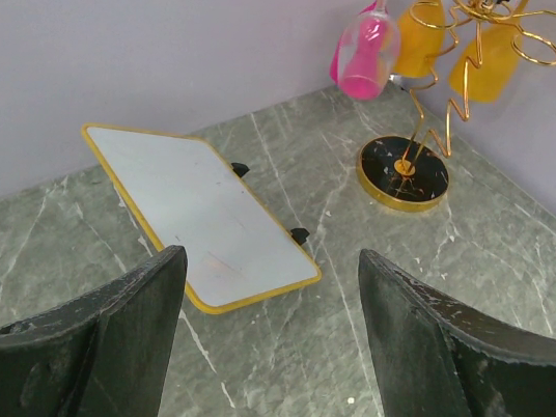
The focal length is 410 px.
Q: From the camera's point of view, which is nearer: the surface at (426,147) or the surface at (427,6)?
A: The surface at (427,6)
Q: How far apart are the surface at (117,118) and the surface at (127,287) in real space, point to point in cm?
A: 55.0 centimeters
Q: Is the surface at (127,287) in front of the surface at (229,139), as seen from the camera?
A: Yes
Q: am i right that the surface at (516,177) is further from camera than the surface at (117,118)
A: Yes
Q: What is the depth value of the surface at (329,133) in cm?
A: 73.8 centimeters
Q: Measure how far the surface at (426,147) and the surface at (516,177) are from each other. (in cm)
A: 19.5 centimeters
